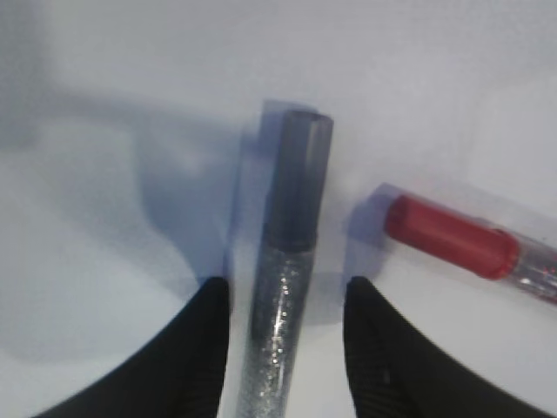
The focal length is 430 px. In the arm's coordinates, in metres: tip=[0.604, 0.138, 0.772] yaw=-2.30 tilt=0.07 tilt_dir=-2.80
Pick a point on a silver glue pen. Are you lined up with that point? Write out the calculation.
Silver glue pen: pixel (283, 286)
Spot straight below the gripper: (287, 307)
Gap right in the picture ~ -0.001 m
Gap up in the picture ~ 0.012 m
Picture right, in the arm's axes = (cos(yaw), sin(yaw)) = (cos(-2.30), sin(-2.30)) = (-0.666, -0.746)
Picture up, in the arm's axes = (-sin(yaw), cos(yaw)) = (0.746, -0.666)
Move = gap right * picture right + gap up * picture up = -0.001 * (-0.666, -0.746) + 0.012 * (0.746, -0.666) = (0.010, -0.007) m
New position = tip + move = (0.604, 0.138) + (0.010, -0.007) = (0.614, 0.131) m
Length of the move = sqrt(0.010**2 + (-0.007)**2) = 0.012 m
Lined up (within 0.02 m)? 0.012 < 0.02, so yes
